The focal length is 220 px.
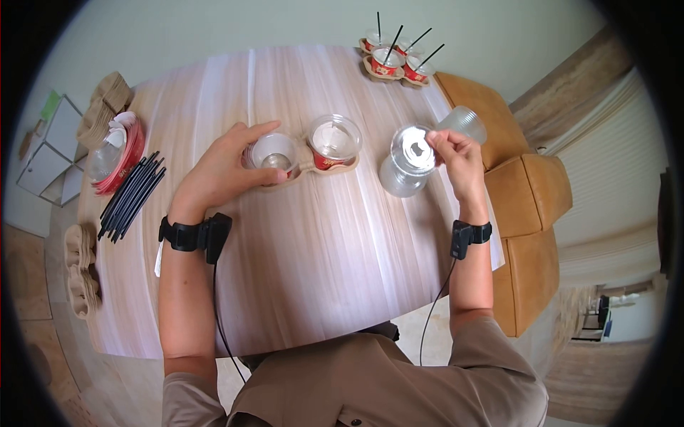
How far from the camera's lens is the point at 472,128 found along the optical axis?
1.297 feet

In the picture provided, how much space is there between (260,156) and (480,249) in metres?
0.432

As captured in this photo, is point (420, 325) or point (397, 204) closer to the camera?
point (397, 204)

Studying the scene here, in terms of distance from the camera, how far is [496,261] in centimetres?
49.7

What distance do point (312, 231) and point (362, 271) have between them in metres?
0.123

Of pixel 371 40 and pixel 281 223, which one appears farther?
pixel 371 40

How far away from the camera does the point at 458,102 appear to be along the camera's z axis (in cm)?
117.4

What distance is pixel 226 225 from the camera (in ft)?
0.890

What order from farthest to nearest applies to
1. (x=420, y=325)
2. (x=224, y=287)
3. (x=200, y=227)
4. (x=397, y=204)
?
(x=420, y=325) > (x=397, y=204) > (x=224, y=287) > (x=200, y=227)

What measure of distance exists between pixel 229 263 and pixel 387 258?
0.305m

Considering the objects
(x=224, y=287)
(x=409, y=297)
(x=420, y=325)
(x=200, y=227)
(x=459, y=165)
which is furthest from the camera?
(x=420, y=325)

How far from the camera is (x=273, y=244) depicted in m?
0.392

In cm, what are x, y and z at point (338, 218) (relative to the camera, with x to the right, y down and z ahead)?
(0.0, -0.4, 43.3)

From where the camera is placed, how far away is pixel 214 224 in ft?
0.829

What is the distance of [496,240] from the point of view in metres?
0.513

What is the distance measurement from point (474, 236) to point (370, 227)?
20.8cm

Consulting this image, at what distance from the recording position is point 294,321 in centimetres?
36.8

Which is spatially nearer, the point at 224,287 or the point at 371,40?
the point at 224,287

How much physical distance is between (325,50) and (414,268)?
0.666 meters

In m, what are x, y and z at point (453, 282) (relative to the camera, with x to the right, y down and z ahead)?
(0.233, 0.124, 0.387)

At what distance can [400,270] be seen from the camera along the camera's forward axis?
16.96 inches

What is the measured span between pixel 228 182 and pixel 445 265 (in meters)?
0.462

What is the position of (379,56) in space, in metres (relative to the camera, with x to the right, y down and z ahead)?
(0.112, -0.451, 0.467)
